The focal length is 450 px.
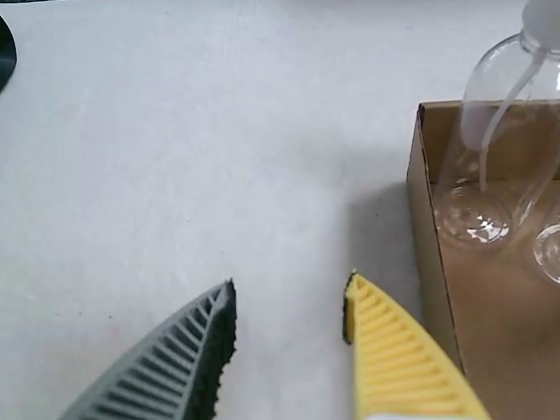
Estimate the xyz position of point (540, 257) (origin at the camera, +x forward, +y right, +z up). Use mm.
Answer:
(220, 125, -23)

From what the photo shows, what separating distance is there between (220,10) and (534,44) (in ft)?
1.084

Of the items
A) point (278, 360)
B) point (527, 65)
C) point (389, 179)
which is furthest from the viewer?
point (389, 179)

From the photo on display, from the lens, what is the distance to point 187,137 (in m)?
0.308

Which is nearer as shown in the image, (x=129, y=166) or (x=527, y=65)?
(x=527, y=65)

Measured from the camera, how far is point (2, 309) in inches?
9.25

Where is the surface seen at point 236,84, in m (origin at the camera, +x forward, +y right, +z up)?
(0.342, -0.033, 0.096)

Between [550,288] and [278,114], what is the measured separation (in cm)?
19.3

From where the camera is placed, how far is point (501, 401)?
184 mm

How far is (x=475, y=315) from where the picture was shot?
20.7 centimetres

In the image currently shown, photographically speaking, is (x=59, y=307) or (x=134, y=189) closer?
(x=59, y=307)

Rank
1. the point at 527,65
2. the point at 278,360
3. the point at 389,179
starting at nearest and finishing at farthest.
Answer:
the point at 527,65, the point at 278,360, the point at 389,179

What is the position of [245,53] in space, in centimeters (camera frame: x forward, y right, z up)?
(36.6, -2.8, 12.8)

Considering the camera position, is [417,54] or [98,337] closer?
[98,337]

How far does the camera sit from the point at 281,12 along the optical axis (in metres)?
0.402

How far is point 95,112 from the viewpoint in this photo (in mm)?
333

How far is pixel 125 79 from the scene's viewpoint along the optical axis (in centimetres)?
35.7

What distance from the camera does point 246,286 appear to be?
0.231m

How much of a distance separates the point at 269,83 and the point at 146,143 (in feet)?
0.337

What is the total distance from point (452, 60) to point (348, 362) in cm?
24.6

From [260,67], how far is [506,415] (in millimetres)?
280

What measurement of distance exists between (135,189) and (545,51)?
22.6 centimetres

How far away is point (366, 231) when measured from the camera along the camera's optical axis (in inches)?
9.81
